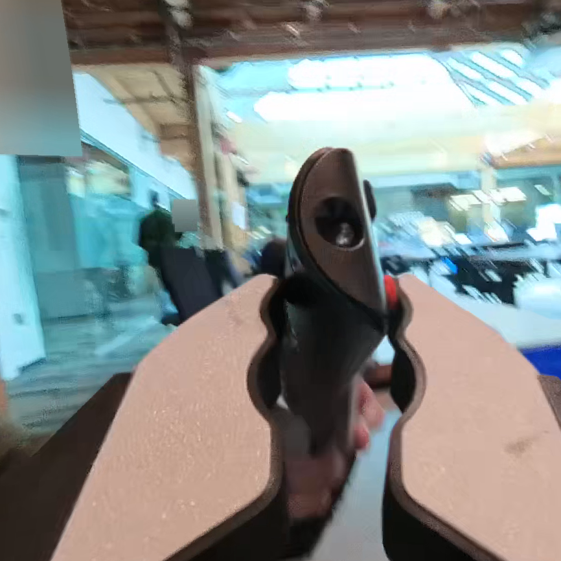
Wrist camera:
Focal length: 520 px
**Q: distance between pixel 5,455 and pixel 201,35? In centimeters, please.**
approx 544.0 cm

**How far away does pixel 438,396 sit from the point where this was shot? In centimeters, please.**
About 8.5 cm.

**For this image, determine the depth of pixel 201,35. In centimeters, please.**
I'd say 527.9 cm.

